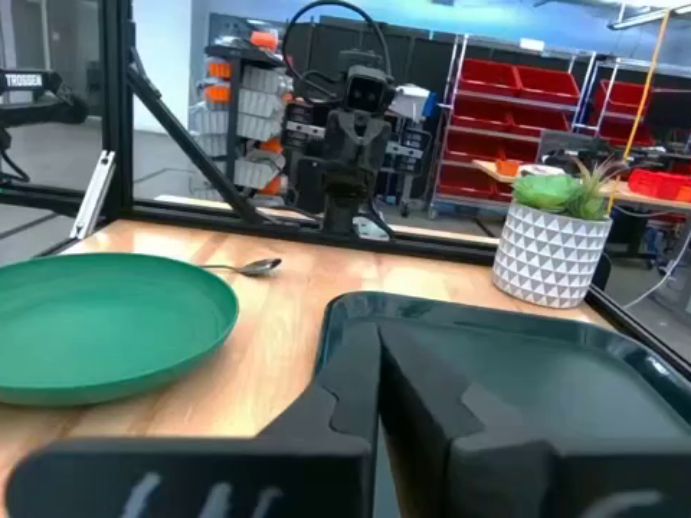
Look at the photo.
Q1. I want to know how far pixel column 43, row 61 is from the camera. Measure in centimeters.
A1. 402.0

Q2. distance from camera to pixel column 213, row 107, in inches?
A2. 97.9

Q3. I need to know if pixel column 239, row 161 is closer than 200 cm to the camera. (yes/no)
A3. no

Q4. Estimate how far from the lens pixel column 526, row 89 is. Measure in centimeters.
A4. 360.3

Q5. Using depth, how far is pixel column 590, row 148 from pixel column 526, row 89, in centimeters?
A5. 109.9

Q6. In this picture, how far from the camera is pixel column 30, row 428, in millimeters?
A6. 297

